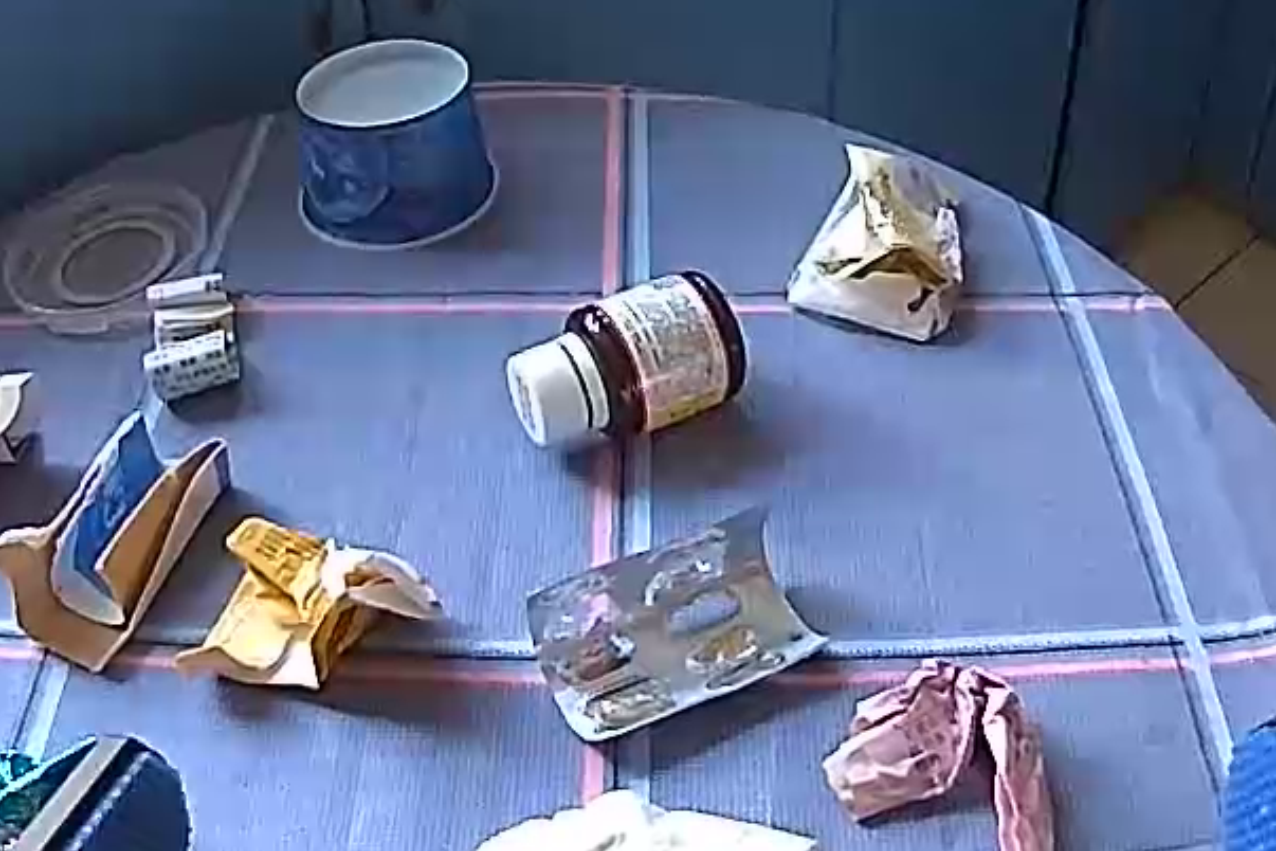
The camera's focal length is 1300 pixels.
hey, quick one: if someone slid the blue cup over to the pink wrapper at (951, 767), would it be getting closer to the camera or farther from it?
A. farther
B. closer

B.

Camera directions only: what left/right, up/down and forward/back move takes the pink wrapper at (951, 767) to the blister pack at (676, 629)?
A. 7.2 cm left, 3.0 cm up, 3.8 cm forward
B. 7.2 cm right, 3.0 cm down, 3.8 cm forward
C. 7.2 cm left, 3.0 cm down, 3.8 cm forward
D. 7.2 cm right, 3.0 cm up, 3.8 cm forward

A.

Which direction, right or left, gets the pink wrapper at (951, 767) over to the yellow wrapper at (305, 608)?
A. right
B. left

B.

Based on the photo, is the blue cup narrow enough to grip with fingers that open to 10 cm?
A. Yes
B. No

A.

